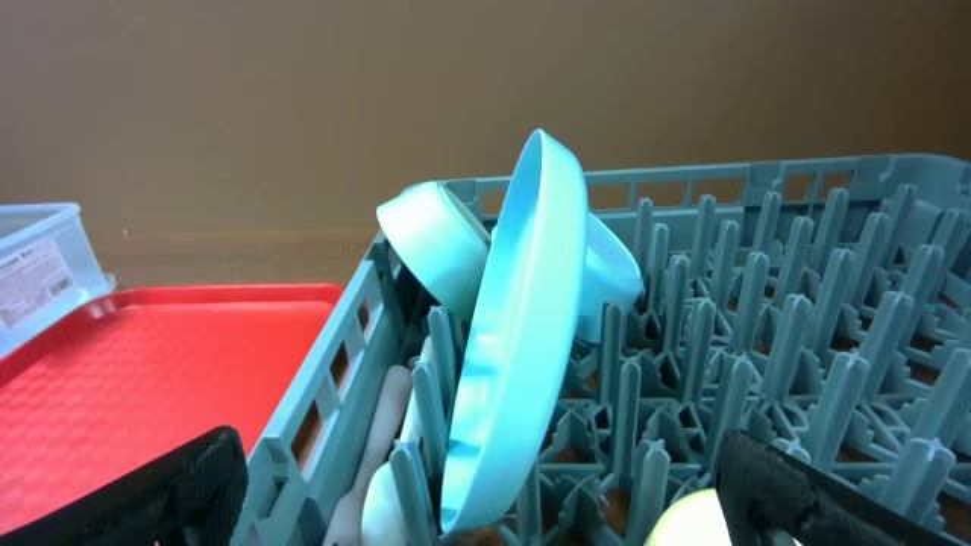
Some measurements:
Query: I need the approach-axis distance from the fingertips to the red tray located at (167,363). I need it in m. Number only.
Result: 0.278
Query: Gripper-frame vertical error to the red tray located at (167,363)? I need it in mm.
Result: 177 down
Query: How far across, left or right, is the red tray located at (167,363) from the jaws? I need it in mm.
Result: 273 left
